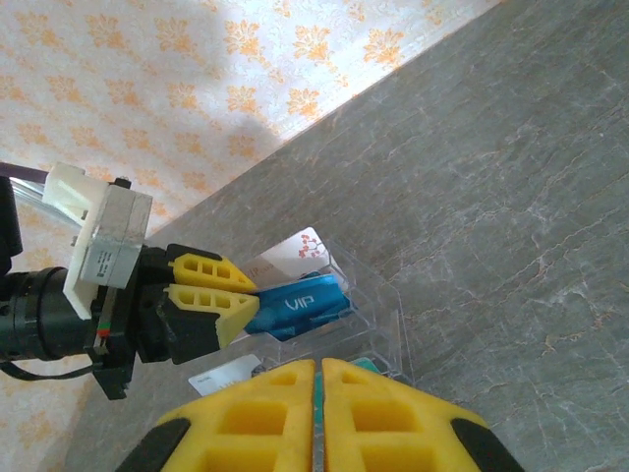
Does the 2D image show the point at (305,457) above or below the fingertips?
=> below
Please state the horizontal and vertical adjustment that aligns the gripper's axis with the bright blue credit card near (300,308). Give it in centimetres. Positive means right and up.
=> [-1.4, -10.4]
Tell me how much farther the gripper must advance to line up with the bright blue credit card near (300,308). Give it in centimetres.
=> 16.6
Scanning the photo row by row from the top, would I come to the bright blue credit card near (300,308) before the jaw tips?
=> yes
